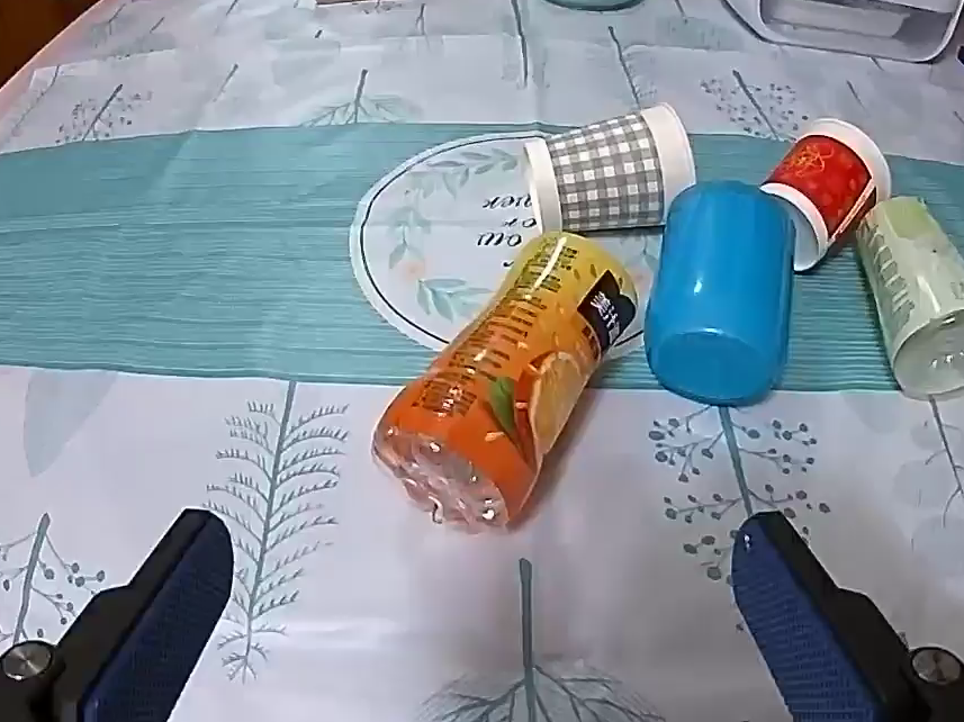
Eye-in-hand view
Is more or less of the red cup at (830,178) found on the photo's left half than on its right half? Less
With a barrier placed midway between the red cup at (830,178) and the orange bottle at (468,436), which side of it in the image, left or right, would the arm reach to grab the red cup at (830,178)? Right
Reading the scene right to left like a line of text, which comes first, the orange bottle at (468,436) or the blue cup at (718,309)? The blue cup
